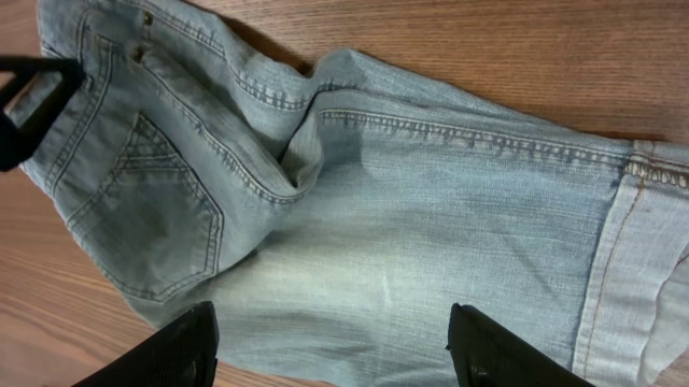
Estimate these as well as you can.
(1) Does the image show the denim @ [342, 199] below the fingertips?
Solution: no
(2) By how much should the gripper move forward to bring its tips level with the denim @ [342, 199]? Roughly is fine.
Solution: 6 in
